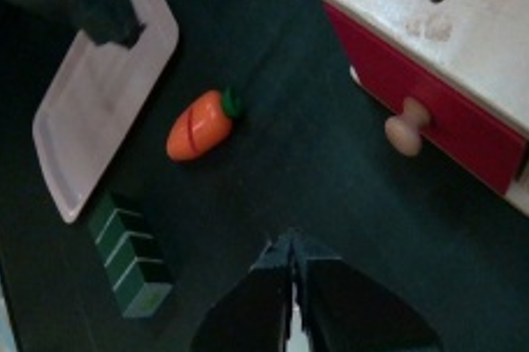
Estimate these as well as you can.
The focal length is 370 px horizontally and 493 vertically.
[request] Between the drawer located at <453, 17> and the orange toy located at <198, 126>, what's the distance?
[A] 23.0 cm
[B] 10.8 cm
[reply] [A] 23.0 cm
[request] So how long's the orange toy located at <198, 126>?
[A] 27.4 cm
[B] 7.5 cm
[C] 52.1 cm
[D] 14.4 cm
[reply] [B] 7.5 cm
[request] Hey, which is nearer the camera, the orange toy located at <198, 126> or the drawer located at <453, 17>?
[A] the drawer
[B] the orange toy
[reply] [A] the drawer
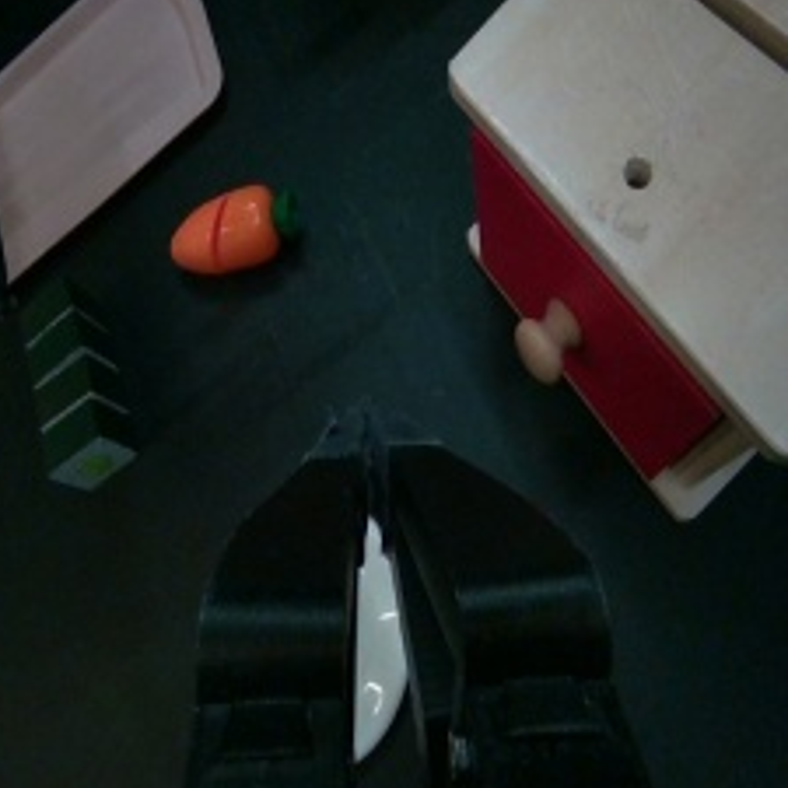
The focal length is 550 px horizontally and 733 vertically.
[request] Between the orange carrot located at <229, 229> and the drawer located at <646, 166>, what's the distance?
[A] 36.3 cm
[B] 22.6 cm
[reply] [B] 22.6 cm
[request] So how long's the orange carrot located at <229, 229>?
[A] 2.5 cm
[B] 14.1 cm
[C] 4.4 cm
[D] 7.9 cm
[reply] [D] 7.9 cm
[request] Hey, which is nearer the camera, the orange carrot located at <229, 229> or the drawer located at <646, 166>?
[A] the orange carrot
[B] the drawer
[reply] [B] the drawer
